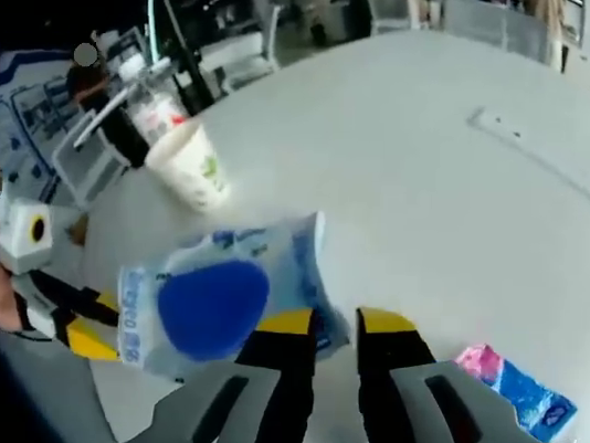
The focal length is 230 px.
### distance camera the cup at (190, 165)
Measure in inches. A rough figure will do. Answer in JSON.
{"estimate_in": 7}

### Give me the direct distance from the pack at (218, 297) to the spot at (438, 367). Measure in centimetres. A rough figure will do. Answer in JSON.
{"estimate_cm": 15}

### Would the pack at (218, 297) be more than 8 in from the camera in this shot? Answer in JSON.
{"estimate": false}

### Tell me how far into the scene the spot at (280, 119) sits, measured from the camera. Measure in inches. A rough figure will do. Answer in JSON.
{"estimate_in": 12}

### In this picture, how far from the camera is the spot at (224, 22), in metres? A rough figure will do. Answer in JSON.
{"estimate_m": 2.82}

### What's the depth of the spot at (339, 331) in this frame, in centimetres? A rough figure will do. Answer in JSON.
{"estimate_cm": 11}

